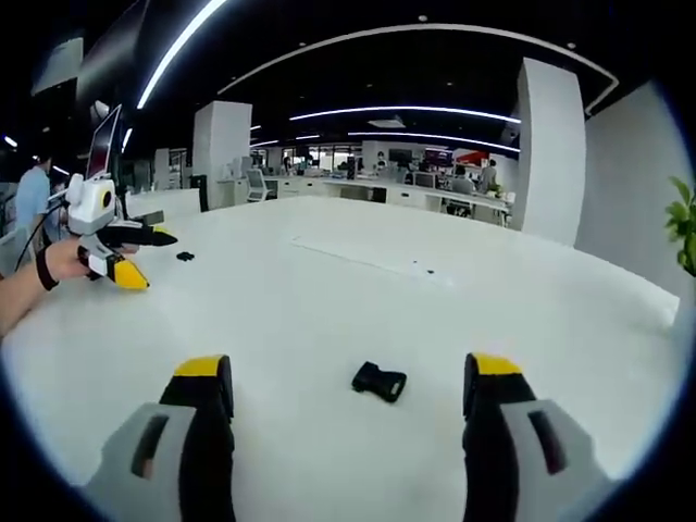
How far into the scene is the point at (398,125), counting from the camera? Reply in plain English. The point at (398,125) appears at a camera distance of 4.7 m.
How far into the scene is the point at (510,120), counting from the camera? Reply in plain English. The point at (510,120) appears at a camera distance of 2.9 m.
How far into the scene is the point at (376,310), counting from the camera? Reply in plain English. The point at (376,310) appears at a camera distance of 0.2 m.
